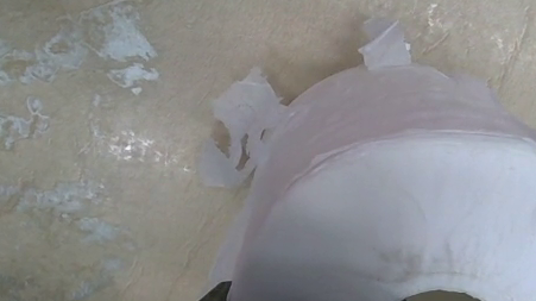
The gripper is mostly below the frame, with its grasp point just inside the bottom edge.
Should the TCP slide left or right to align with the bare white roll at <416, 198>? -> Right.
